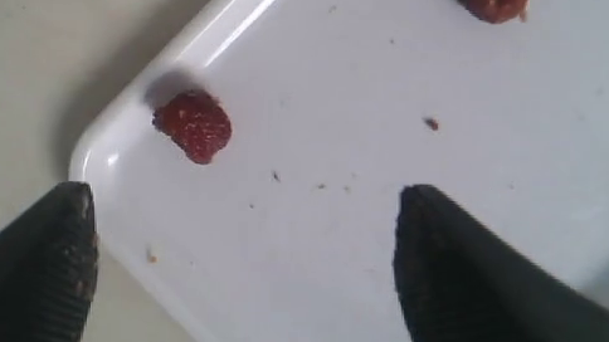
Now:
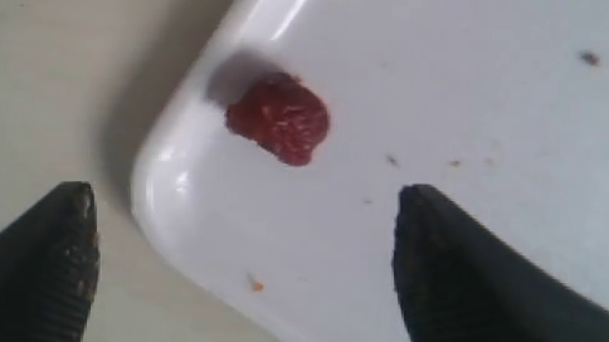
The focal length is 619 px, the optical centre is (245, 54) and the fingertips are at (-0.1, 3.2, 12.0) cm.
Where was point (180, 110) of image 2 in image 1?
[121, 106]
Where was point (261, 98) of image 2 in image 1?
[180, 104]
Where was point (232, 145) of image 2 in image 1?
[154, 138]
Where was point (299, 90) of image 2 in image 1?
[212, 106]
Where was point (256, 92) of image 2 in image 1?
[178, 99]
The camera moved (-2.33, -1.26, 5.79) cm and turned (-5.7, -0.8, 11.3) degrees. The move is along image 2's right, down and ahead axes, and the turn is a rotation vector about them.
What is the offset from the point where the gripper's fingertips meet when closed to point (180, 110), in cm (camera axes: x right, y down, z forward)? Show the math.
Match in image 1: (121, 106)
Lens distortion: small
Corrected for the turn = (121, 106) rotated by (5.7, 0.8, -11.3) degrees = (137, 67)
Parallax in x = 137 − 180 = -43 px
Pixels from centre = 137 − 245 = -108 px
Depth = (focal length × move right − pixels from centre × move ahead) / parallax = (619 × (-2.33) − (-108) × 5.79) / (-43) = (-1442.27 − (-625.32)) / (-43) = -816.95 / (-43) = 19.0 cm
Right of the camera = (x − centre x) × depth / focal length = (180 − 245) × 19.0 / 619 = -2.0 cm
Down from the camera = (y − centre y) × depth / focal length = (110 − 54) × 19.0 / 619 = 1.7 cm
Offset = (right, down, depth) − fingertips = (-2.0, 1.7, 19.0) − (-0.1, 3.2, 12.0) = (-1.9, -1.5, 7.0) cm
Between the fingers? no
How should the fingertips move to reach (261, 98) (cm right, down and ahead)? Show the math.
Match in image 1: (180, 104)
Lens distortion: small
Corrected for the turn = (180, 104) rotated by (5.7, 0.8, -11.3) degrees = (194, 54)
Parallax in x = 194 − 261 = -67 px
Pixels from centre = 194 − 245 = -51 px
Depth = (focal length × move right − pixels from centre × move ahead) / parallax = (619 × (-2.33) − (-51) × 5.79) / (-67) = (-1442.27 − (-295.29)) / (-67) = -1146.98 / (-67) = 17.1 cm
Right of the camera = (x − centre x) × depth / focal length = (261 − 245) × 17.1 / 619 = 0.4 cm
Down from the camera = (y − centre y) × depth / focal length = (98 − 54) × 17.1 / 619 = 1.2 cm
Offset = (right, down, depth) − fingertips = (0.4, 1.2, 17.1) − (-0.1, 3.2, 12.0) = (0.5, -2.0, 5.1) cm
Between the fingers? no
